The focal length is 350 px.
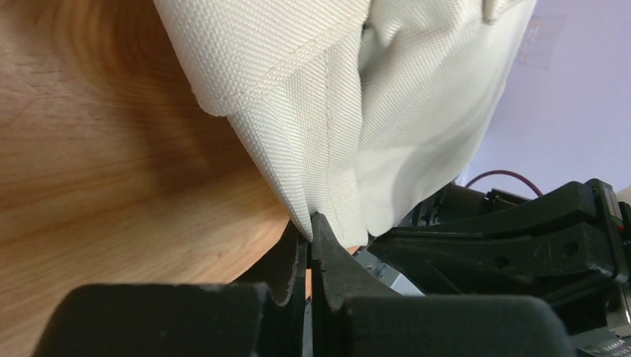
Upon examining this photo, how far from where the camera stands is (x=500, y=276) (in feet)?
0.591

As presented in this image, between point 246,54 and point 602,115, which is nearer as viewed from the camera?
point 246,54

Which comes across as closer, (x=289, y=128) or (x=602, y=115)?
(x=289, y=128)

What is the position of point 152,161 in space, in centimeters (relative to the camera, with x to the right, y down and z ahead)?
(-5.1, -0.5, 10.6)

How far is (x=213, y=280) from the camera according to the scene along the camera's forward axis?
149 mm

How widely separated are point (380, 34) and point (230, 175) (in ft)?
0.258

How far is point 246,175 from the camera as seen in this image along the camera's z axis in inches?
5.77

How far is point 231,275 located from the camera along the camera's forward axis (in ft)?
0.521

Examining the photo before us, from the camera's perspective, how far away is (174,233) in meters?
0.123

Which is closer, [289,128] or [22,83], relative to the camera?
[22,83]

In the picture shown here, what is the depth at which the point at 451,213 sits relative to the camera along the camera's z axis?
0.467m

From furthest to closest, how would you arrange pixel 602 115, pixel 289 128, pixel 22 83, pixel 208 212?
pixel 602 115 → pixel 208 212 → pixel 289 128 → pixel 22 83

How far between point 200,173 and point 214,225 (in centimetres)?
2.5

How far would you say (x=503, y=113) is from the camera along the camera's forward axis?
69.6cm

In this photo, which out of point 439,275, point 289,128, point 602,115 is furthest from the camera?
point 602,115

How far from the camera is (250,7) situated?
7.7 centimetres

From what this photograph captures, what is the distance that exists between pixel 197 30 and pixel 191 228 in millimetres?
78

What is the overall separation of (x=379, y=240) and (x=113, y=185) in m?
0.163

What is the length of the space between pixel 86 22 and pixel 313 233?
0.279 ft

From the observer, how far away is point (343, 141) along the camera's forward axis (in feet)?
0.478

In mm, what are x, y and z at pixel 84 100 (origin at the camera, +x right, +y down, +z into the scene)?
(-58, -19, 85)

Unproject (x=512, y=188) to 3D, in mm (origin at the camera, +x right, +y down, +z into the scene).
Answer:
(412, 22, 726)

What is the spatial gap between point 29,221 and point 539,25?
0.769 meters
